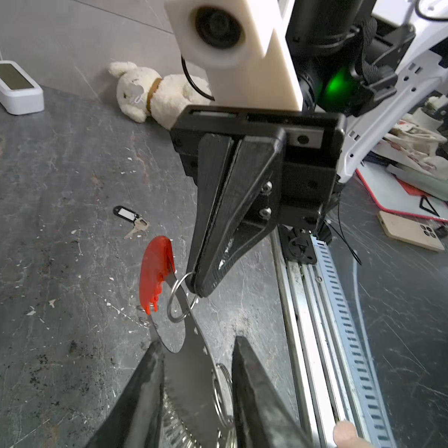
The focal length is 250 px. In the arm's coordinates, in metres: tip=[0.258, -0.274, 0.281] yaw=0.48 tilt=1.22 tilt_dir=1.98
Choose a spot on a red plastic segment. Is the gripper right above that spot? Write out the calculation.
Red plastic segment: pixel (153, 272)
Going straight down, the gripper lands at: (150, 427)
Gap right in the image ≈ -0.020 m
Gap up in the image ≈ 0.057 m
Image right, in the arm's axes = (cos(yaw), sin(yaw)) = (cos(0.48), sin(0.48)) = (0.887, 0.462)
Image up, in the arm's axes = (-sin(yaw), cos(yaw)) = (-0.462, 0.887)
Move = gap right × image right + gap up × image up = -0.020 × (0.887, 0.462) + 0.057 × (-0.462, 0.887) = (-0.044, 0.041) m
Target = tip + move = (0.258, -0.274) + (-0.044, 0.041) = (0.214, -0.233) m
Distance to move = √((-0.044)² + 0.041²) = 0.060 m
Lined up (within 0.02 m)? 0.060 ≥ 0.02, so no
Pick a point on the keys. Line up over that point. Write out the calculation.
Keys: pixel (131, 219)
Going straight down, the gripper lands at: (150, 427)
Gap right in the image ≈ -0.070 m
Gap up in the image ≈ 0.277 m
Image right, in the arm's axes = (cos(yaw), sin(yaw)) = (cos(0.48), sin(0.48)) = (0.887, 0.462)
Image up, in the arm's axes = (-sin(yaw), cos(yaw)) = (-0.462, 0.887)
Move = gap right × image right + gap up × image up = -0.070 × (0.887, 0.462) + 0.277 × (-0.462, 0.887) = (-0.190, 0.213) m
Target = tip + move = (0.258, -0.274) + (-0.190, 0.213) = (0.068, -0.061) m
Distance to move = √((-0.190)² + 0.213²) = 0.285 m
Lined up before moving (within 0.02 m)? 0.285 ≥ 0.02, so no
